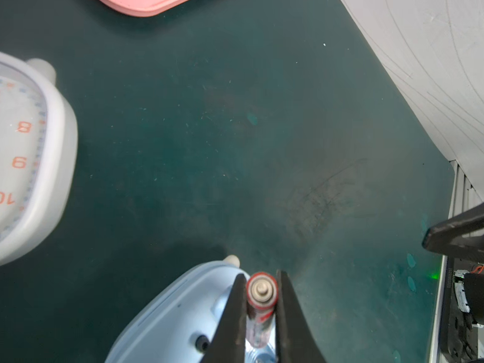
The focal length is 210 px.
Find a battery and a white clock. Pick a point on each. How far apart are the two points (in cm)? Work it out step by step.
Battery: pixel (262, 285), depth ≈ 8.1 cm
White clock: pixel (21, 133), depth ≈ 9.3 cm
Offset across the image ≈ 12.2 cm
Depth offset = 9.3 − 8.1 = 1.2 cm
Straight-line distance = √(offset across the image² + depth offset²) = √(12.2² + 1.2²) = 12.3 cm
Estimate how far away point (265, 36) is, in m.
0.266
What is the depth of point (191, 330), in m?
0.105
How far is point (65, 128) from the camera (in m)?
0.105
